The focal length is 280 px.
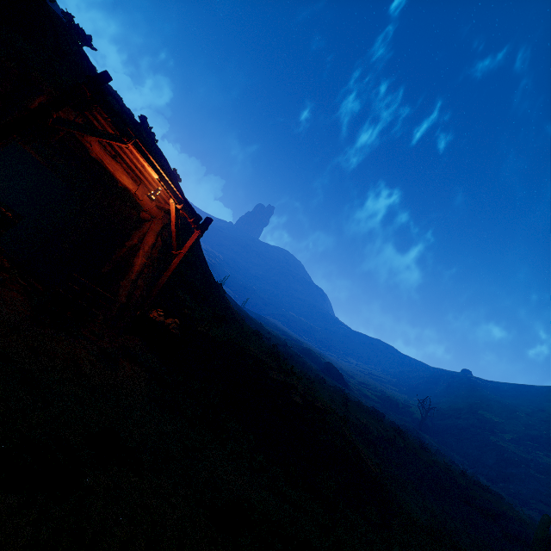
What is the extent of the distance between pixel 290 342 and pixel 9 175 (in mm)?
54548

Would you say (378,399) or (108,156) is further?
(378,399)

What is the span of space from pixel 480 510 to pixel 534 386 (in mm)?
79647

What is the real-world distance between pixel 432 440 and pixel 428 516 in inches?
1474

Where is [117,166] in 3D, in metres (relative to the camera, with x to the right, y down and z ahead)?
(-5.17, -3.56, 9.02)

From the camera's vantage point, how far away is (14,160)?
16.1 m

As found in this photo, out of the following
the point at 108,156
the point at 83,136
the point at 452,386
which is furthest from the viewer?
the point at 452,386

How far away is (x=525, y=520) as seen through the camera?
61.3 ft

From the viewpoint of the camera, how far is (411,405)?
61.3 metres

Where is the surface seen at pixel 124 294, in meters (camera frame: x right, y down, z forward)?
(-4.96, 0.64, 9.05)

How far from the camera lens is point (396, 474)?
15.7 metres

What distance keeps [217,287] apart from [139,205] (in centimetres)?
650

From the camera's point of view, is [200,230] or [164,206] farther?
[164,206]

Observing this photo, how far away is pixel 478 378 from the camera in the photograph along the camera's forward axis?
77.6 m

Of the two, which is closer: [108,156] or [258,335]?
[108,156]

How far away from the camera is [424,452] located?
2131 centimetres

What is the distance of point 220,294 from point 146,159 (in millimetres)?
9424

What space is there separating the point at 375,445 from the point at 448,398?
6306 cm

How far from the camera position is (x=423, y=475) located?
17.2 m

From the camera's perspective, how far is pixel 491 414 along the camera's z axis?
56.0 metres

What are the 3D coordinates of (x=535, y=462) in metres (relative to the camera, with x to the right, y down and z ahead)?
(37.45, 27.02, 39.75)

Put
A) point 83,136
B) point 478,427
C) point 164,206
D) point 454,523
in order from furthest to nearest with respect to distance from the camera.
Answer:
point 478,427 → point 454,523 → point 164,206 → point 83,136

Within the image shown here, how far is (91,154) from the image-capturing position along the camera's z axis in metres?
8.41
